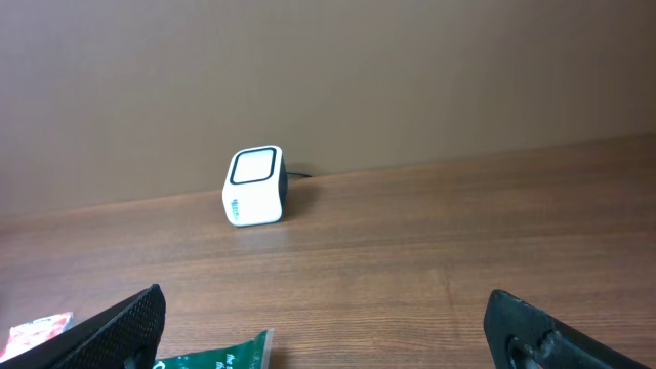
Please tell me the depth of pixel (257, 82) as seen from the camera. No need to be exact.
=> 0.58 metres.
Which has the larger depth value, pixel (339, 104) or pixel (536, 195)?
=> Pixel (339, 104).
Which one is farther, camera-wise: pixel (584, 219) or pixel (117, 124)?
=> Pixel (117, 124).
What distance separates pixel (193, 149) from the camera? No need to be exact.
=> 0.64 metres.
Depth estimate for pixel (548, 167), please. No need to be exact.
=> 0.51 metres.
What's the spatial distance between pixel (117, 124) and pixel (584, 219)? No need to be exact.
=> 0.76 metres.
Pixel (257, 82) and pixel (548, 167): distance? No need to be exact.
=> 0.49 metres.
